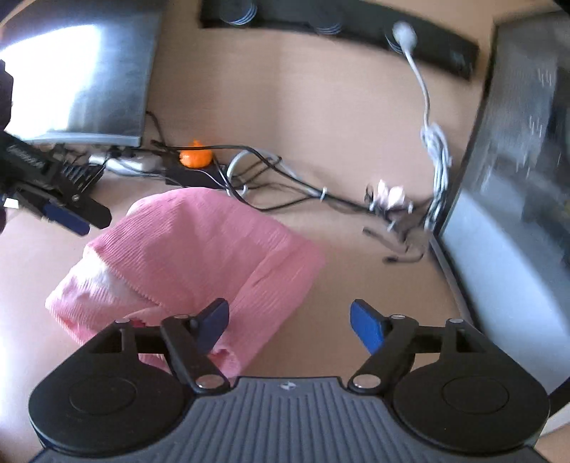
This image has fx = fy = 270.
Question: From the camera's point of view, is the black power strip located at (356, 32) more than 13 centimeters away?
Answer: yes

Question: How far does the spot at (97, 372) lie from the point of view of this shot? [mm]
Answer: 49 millimeters

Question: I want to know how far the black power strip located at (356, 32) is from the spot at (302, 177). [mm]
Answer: 282 millimeters

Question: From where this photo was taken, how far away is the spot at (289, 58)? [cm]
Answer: 36.6 centimeters

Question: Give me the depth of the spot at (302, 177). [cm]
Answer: 47.6 centimeters

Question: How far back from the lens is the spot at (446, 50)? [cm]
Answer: 28.5 centimeters

